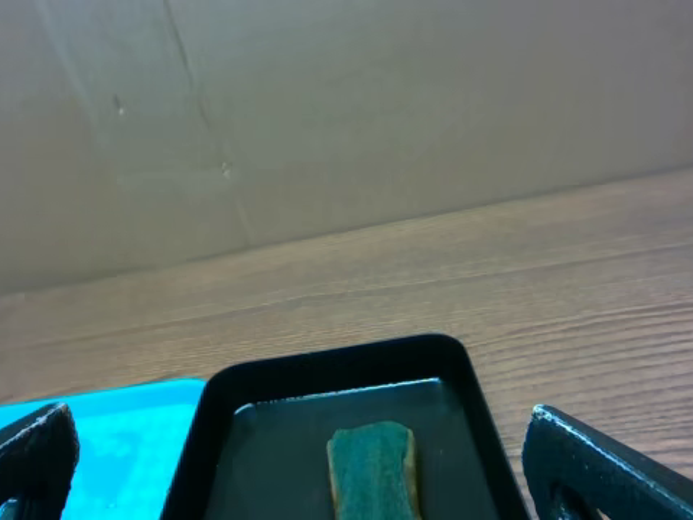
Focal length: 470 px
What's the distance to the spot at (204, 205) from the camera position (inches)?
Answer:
around 24.2 inches
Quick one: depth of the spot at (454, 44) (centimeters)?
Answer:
around 52.4 centimeters
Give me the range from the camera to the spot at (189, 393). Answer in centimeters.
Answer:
around 37.8 centimeters
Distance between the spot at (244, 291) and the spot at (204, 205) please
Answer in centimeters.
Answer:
around 14.9 centimeters
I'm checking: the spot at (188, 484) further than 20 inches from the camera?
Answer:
no
